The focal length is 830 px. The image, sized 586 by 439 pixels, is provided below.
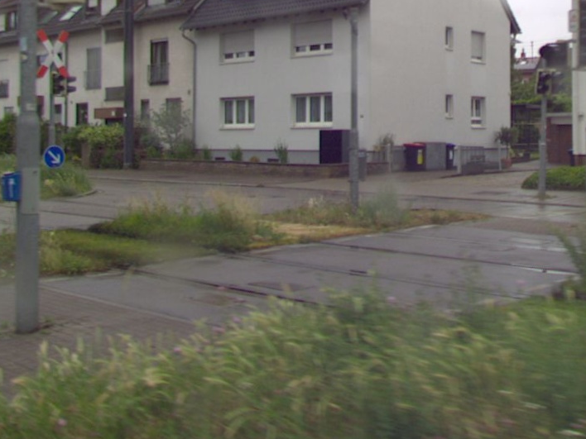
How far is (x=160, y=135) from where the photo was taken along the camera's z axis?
39.4m

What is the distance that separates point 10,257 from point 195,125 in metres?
27.8

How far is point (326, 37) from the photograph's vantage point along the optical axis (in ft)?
103

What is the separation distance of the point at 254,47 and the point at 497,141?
11274 millimetres

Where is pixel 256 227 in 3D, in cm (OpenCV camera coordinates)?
(-46, 10, 1148)

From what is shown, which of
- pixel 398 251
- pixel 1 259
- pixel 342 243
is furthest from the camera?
pixel 342 243

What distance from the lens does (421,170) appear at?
31150 mm

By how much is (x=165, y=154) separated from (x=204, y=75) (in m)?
4.47

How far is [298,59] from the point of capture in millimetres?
32580

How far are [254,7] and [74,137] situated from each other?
497 inches

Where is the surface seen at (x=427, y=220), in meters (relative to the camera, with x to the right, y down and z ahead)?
(2.37, 0.02, 14.44)

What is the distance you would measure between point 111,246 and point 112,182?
70.6ft

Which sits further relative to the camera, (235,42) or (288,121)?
(235,42)

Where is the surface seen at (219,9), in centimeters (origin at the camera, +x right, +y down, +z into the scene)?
(-320, -898, 3612)

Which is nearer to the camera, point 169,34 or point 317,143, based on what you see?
point 317,143

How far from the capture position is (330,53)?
35.0 m

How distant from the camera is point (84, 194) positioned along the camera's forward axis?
2222cm

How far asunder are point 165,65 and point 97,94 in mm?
4879

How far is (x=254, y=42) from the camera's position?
3418 centimetres

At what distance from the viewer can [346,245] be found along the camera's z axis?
38.3 feet

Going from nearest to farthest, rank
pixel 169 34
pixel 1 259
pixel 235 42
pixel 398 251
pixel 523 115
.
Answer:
1. pixel 1 259
2. pixel 398 251
3. pixel 235 42
4. pixel 169 34
5. pixel 523 115

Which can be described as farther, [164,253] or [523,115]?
[523,115]

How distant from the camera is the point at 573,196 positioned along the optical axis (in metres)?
20.4
